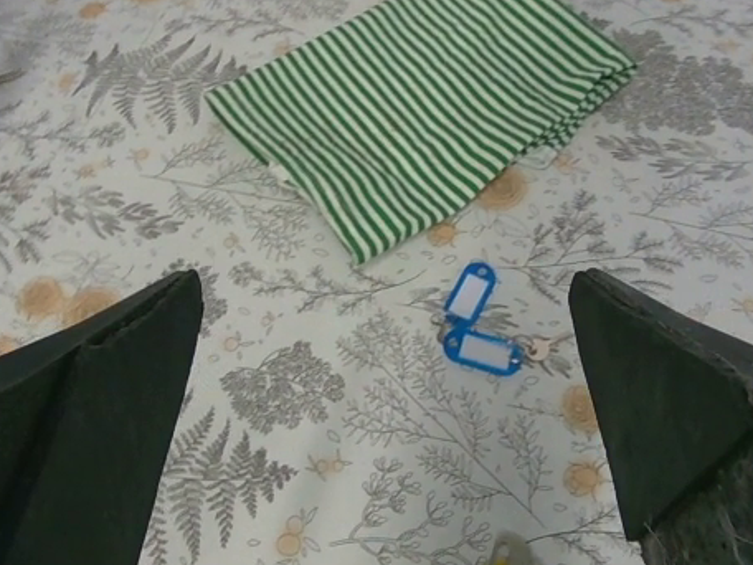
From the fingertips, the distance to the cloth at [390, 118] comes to 34.3 centimetres.
